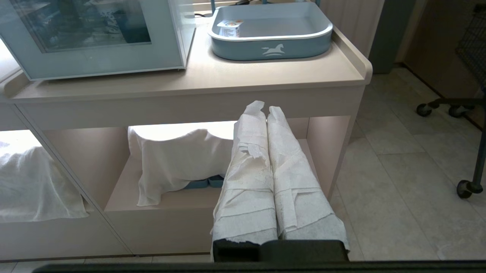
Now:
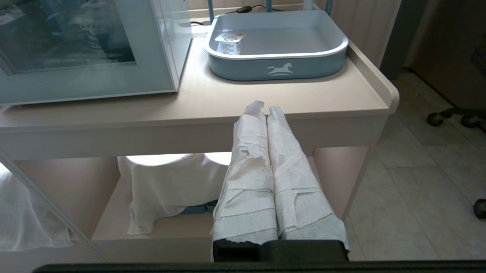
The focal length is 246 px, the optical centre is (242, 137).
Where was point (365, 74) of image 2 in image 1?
[346, 53]
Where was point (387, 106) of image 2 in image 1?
[363, 77]
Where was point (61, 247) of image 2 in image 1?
[76, 219]
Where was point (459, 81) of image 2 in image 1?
[447, 74]
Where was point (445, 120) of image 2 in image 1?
[434, 110]
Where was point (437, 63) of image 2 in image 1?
[427, 57]
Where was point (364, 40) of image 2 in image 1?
[353, 32]
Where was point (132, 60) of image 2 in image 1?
[148, 40]
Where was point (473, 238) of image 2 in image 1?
[455, 216]
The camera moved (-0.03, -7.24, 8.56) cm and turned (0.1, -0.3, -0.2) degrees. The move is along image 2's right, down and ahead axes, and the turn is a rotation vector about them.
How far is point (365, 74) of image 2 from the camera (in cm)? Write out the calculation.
Same point in image 1: (346, 53)
Lens distortion: small
With the camera's turn undone = (346, 53) rotated by (-0.1, 0.3, 0.2) degrees = (348, 54)
Disparity in y = 54 - 74 = -20 px
Pixels from centre = 54 - 137 = -83 px
Depth = (focal length × move down - pixels from centre × move ahead) / disparity = (246 × (-7.24) - (-83) × 8.56) / (-20) = (-1781.04 - (-710.48)) / (-20) = -1070.56 / (-20) = 53.5 cm
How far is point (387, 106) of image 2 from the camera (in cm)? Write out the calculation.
Same point in image 1: (363, 77)
Lens distortion: small
With the camera's turn undone = (363, 77) rotated by (-0.1, 0.3, 0.2) degrees = (365, 78)
Disparity in y = 78 - 106 = -28 px
Pixels from centre = 78 - 137 = -59 px
Depth = (focal length × move down - pixels from centre × move ahead) / disparity = (246 × (-7.24) - (-59) × 8.56) / (-28) = (-1781.04 - (-505.04)) / (-28) = -1276 / (-28) = 45.6 cm
